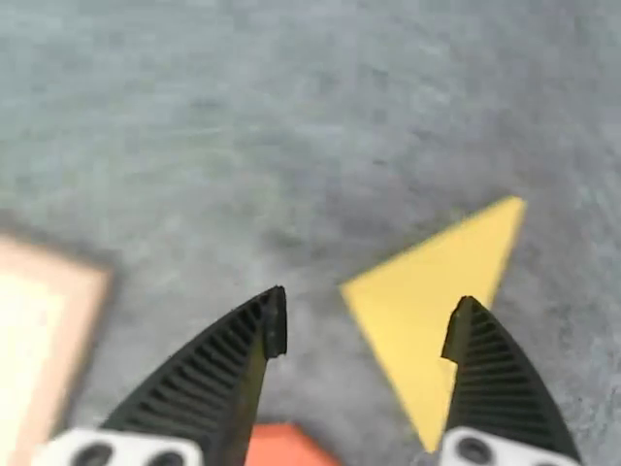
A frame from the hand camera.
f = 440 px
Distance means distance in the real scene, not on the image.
the spot at (x=379, y=281) / the spot at (x=107, y=52) distance	4.5 inches
the yellow triangle seen at (x=436, y=311) range from camera	5.8 inches
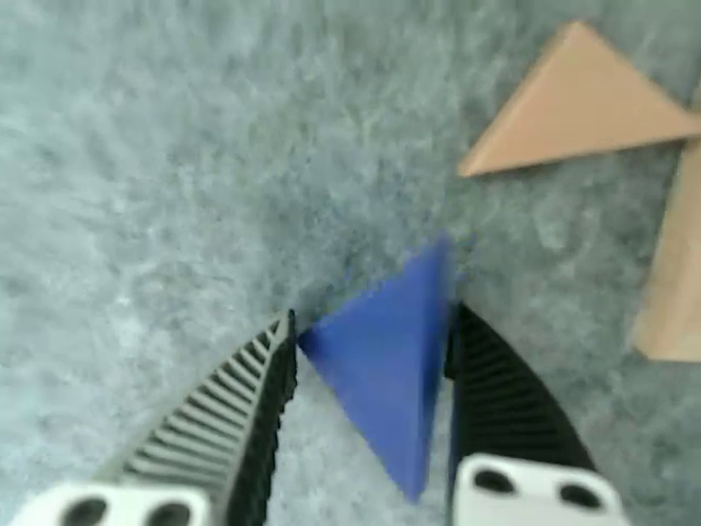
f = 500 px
the spot at (x=151, y=216) / the tan triangle seen at (x=575, y=104) distance	3.7 inches
the spot at (x=675, y=324) range from camera	4.4 inches
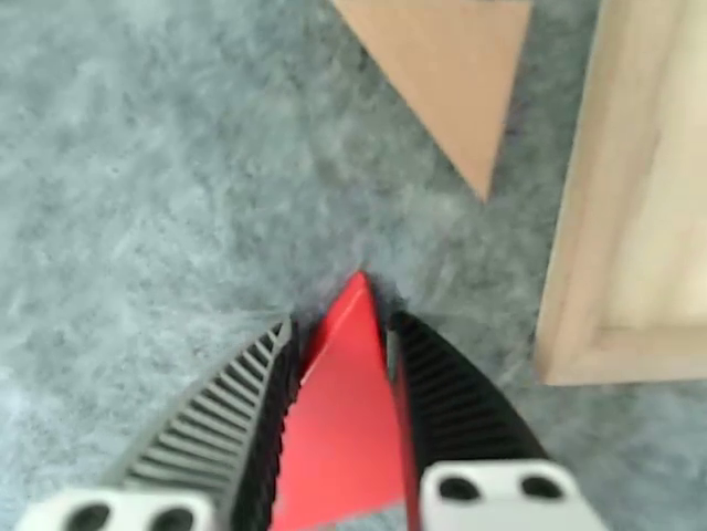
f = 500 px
the spot at (x=338, y=382) / the red triangle seen at (x=338, y=431) distance	0.6 inches
the red triangle seen at (x=338, y=431) range from camera	5.0 inches
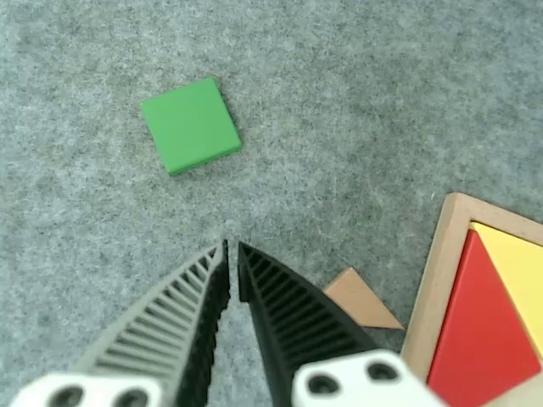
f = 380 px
the spot at (x=279, y=154) / the tray seen at (x=434, y=284) distance	3.5 inches
the tray seen at (x=434, y=284) range from camera	6.5 inches
